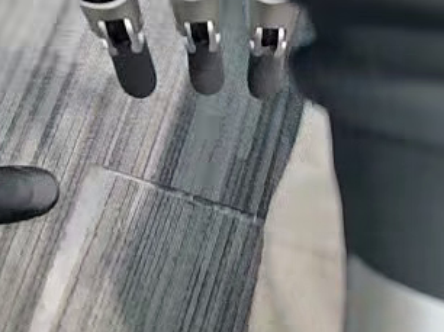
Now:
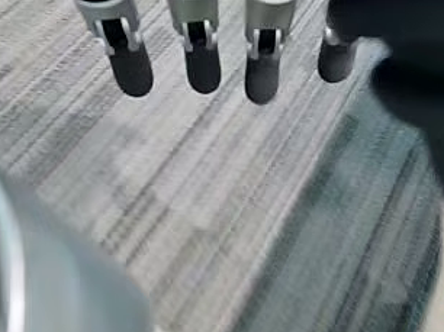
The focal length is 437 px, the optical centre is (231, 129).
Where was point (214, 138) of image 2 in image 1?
out of view
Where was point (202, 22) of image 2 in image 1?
on the gripper
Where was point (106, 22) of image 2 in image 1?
on the gripper
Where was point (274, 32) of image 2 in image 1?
on the gripper
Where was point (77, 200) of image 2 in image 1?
out of view
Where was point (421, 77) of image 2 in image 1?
on the gripper
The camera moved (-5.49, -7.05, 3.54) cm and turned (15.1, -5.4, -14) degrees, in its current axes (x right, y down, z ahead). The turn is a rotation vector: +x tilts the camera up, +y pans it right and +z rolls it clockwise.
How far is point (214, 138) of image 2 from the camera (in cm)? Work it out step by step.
In image 1: out of view, so can't triangulate
Depth by eye ≈ 56.1 cm
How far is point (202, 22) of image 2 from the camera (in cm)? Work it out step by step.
In image 1: it moves with the camera, so can't triangulate
Depth by eye ≈ 15.7 cm
